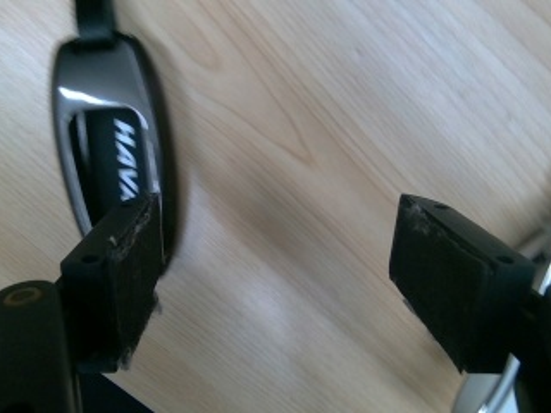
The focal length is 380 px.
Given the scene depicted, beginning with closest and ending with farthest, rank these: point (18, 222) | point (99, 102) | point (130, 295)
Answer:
point (130, 295) < point (99, 102) < point (18, 222)

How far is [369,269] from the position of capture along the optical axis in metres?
0.157

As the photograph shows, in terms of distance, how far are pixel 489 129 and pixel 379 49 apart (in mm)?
52

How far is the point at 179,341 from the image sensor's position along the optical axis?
0.161 metres

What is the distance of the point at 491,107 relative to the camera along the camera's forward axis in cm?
14.3

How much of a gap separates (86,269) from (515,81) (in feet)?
0.503

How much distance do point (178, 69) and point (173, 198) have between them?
0.157 ft

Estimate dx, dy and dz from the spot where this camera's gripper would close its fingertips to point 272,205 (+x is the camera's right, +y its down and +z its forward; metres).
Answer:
(-0.001, -0.007, 0.035)

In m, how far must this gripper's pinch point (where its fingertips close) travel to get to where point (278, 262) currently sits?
0.045

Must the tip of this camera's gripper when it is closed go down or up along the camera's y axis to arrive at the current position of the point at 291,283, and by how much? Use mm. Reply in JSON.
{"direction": "down", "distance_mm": 25}

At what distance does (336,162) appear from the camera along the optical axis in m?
0.145

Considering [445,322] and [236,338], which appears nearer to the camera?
[445,322]

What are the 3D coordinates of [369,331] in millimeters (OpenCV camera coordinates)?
(40, 54, 165)

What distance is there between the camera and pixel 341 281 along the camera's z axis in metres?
0.158

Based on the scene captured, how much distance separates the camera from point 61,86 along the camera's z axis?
116 millimetres

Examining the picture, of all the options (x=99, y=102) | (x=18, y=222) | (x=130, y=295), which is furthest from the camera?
(x=18, y=222)

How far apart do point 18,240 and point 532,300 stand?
0.170 meters

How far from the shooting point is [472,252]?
0.240ft

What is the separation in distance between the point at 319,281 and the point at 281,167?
50mm

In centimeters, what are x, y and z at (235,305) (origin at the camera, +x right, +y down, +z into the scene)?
(-1.7, 4.2, 15.8)

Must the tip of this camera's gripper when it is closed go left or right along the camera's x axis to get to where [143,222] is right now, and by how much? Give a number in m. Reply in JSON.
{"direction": "left", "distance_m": 0.031}

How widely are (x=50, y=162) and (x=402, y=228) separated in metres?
0.128

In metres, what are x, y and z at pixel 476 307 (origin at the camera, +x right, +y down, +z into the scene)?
(0.036, 0.018, 0.070)

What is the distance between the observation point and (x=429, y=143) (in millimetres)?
145

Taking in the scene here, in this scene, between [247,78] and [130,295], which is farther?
[247,78]

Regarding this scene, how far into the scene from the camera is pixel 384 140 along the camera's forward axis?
0.144 metres

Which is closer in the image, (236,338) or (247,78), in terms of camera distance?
(247,78)
